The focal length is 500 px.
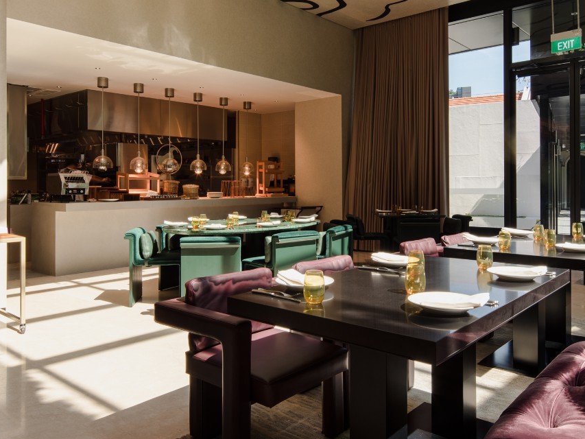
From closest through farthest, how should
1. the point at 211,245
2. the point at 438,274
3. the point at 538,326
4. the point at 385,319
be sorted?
the point at 385,319, the point at 438,274, the point at 538,326, the point at 211,245

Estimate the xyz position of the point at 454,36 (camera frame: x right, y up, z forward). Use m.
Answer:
(2.78, 3.15, 8.58)

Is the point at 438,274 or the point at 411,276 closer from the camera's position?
the point at 411,276

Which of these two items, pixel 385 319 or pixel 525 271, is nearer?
pixel 385 319

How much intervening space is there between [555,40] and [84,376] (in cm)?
628

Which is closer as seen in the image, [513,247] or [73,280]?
[513,247]

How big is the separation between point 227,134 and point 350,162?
137 inches

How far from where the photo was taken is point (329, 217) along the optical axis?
9596 mm

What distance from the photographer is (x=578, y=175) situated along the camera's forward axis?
743 cm

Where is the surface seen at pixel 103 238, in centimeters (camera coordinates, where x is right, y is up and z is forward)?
(-282, -28, 759)

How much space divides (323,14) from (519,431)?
326 inches

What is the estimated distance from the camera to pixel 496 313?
1.73 meters

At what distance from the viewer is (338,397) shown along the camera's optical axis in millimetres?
2353

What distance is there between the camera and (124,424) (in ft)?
8.35

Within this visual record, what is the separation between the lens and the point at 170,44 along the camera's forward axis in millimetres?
6449

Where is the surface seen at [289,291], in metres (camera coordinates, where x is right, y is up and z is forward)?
(-0.01, -0.30, 2.11)

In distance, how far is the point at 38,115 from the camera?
10607 millimetres

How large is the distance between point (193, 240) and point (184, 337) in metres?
1.02

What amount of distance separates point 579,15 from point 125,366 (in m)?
7.63

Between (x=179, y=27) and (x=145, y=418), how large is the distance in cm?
535

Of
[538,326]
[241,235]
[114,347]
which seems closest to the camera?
[538,326]

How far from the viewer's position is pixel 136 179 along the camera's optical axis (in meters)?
10.2

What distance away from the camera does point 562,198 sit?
759 centimetres
